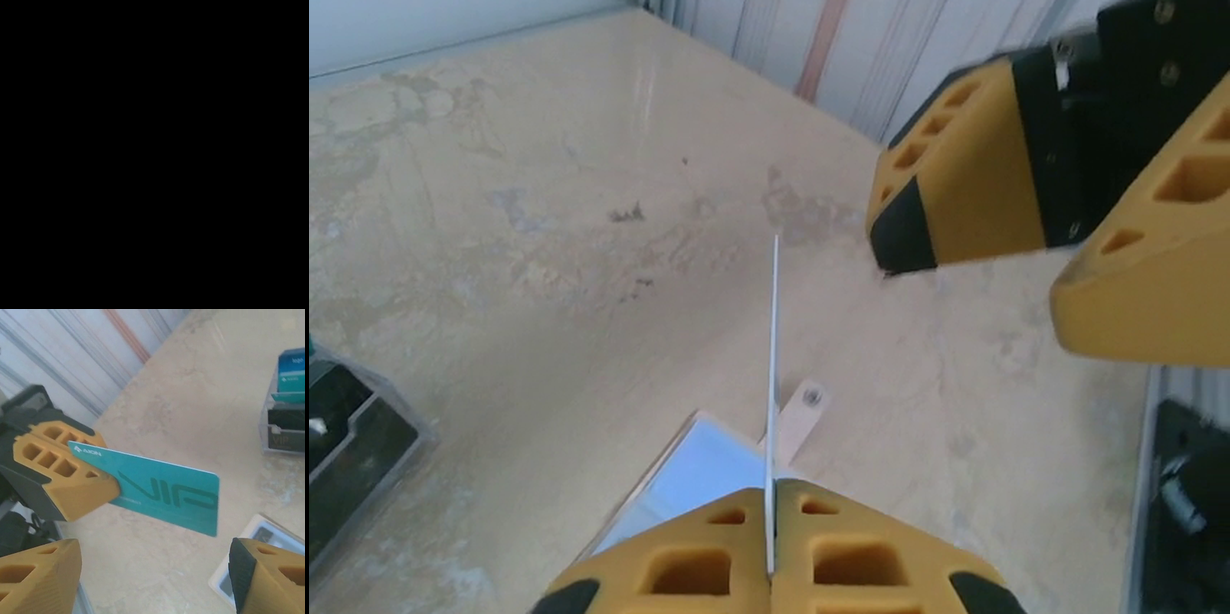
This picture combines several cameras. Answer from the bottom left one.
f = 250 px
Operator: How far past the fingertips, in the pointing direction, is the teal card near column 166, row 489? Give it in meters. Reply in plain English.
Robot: The forward distance from the fingertips along the gripper's axis to the teal card near column 166, row 489 is 0.041 m.
